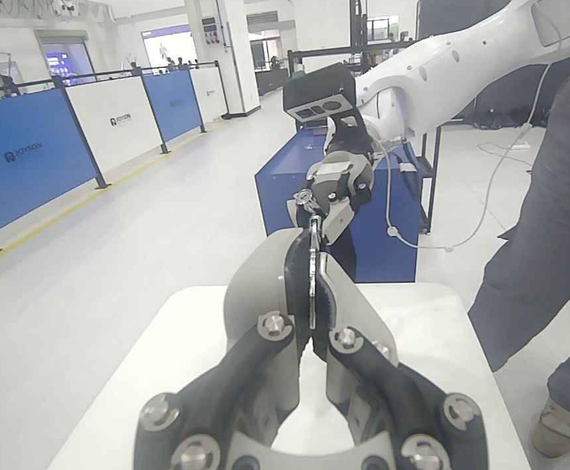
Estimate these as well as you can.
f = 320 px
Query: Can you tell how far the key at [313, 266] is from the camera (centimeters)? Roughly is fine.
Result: Approx. 12 cm
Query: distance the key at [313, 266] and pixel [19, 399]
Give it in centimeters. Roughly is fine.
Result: Approx. 179 cm
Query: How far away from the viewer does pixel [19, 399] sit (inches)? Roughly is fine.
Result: Approx. 52 in
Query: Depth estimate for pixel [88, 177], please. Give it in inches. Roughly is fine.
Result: Approx. 148 in
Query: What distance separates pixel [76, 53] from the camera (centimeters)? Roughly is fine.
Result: Approx. 575 cm
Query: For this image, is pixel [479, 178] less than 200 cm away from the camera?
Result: No
